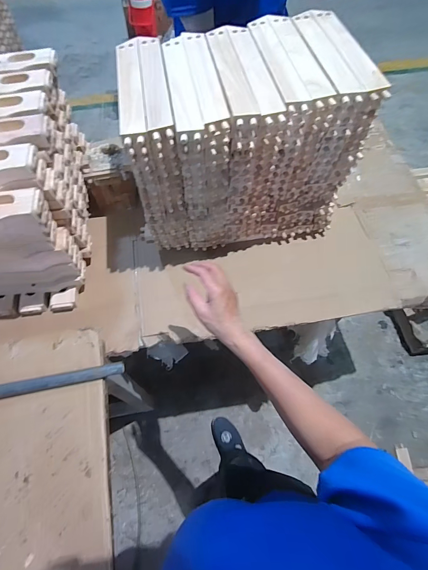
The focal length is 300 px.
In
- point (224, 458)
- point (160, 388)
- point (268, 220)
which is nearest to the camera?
point (268, 220)

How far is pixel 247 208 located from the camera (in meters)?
0.670

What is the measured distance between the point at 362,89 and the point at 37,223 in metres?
0.588

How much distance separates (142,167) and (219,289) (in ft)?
0.890

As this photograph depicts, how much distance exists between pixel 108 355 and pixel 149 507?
2.538 feet

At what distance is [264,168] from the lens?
60.2 centimetres

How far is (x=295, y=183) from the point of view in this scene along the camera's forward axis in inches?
26.39

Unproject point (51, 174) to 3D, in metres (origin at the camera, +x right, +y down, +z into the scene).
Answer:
(-0.306, -0.207, 0.550)

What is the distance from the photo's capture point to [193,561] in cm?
24.4

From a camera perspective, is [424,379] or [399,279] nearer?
[399,279]

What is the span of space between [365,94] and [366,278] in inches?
16.57

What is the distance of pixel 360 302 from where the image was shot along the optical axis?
0.801 m

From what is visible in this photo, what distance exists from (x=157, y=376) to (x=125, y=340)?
2.241 ft

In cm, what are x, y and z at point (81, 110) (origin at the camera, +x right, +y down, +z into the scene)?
(-84.9, -111.2, 189.6)

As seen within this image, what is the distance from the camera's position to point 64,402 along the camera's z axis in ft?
1.676

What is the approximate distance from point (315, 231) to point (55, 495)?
77.8cm

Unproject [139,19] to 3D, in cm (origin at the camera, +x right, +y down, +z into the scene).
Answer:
(-34.5, -120.6, 138.1)

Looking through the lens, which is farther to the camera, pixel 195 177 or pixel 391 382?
pixel 391 382

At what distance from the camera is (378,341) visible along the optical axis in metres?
1.403

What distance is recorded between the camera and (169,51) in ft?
1.930

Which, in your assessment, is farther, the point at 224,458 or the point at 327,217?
the point at 224,458

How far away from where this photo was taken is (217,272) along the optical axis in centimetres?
49.0

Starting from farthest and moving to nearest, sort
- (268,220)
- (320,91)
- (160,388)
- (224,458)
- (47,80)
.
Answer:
(160,388) > (224,458) > (268,220) > (47,80) > (320,91)
